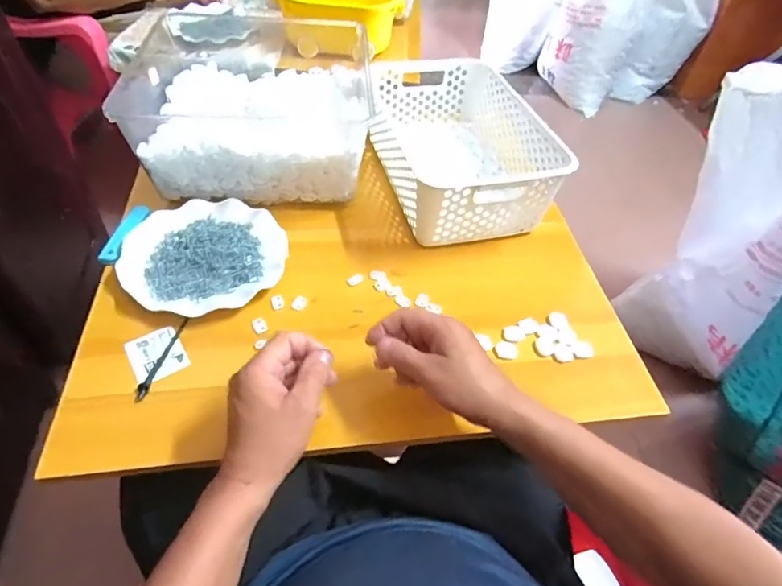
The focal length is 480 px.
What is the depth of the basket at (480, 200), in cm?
69.6
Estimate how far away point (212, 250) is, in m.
0.566
